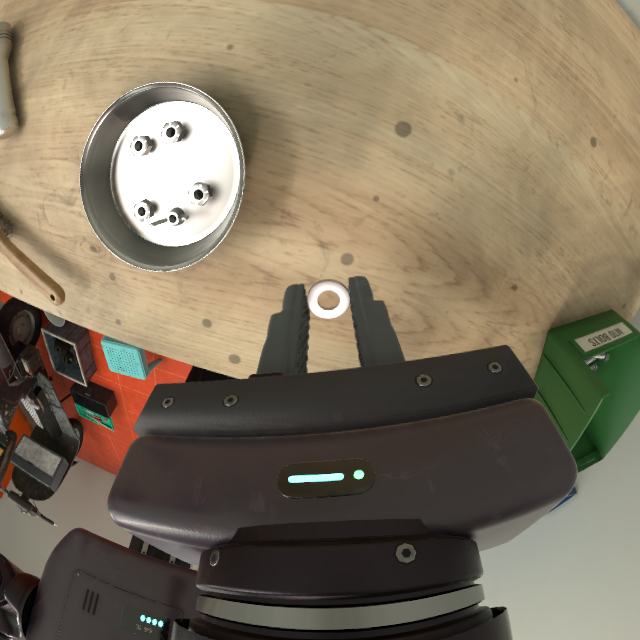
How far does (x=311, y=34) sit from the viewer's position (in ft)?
0.482

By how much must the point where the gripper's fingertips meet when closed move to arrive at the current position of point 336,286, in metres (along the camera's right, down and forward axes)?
(0.004, -0.005, -0.006)

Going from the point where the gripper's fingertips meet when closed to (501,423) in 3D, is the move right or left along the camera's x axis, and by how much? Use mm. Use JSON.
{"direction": "right", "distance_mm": 35}

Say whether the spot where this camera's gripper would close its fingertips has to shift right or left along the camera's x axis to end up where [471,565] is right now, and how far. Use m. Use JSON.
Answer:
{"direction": "right", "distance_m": 0.022}

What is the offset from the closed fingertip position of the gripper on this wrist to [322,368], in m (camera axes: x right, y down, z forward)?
(-0.002, 0.067, 0.158)

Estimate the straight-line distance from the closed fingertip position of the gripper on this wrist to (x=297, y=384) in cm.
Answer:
9.3

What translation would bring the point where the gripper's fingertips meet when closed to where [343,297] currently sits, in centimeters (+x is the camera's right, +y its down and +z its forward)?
(0.8, 0.1, -0.2)

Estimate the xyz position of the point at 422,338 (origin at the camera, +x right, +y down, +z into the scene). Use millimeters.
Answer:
(109, 20, 299)

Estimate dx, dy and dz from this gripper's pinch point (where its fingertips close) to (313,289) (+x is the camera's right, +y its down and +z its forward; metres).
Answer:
(-0.008, -0.003, -0.005)

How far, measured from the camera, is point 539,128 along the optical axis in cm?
17.3

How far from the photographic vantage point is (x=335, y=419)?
6.4 centimetres

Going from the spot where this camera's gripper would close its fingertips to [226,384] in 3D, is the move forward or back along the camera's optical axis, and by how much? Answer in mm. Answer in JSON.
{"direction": "back", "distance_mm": 84}

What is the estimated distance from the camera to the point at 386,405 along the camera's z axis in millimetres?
65

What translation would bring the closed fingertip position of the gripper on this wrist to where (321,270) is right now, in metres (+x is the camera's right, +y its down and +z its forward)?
(-0.003, -0.031, 0.095)

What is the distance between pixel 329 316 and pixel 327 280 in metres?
0.022

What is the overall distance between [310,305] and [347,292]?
0.022 m

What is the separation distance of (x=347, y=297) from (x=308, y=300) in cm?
2.2

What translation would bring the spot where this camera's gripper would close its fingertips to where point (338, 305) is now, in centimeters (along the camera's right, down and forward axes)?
(0.6, 0.5, 0.0)

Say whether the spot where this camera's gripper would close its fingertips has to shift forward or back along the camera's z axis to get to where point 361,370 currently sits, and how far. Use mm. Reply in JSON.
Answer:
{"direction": "back", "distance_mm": 87}

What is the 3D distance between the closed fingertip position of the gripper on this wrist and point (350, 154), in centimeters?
12.4
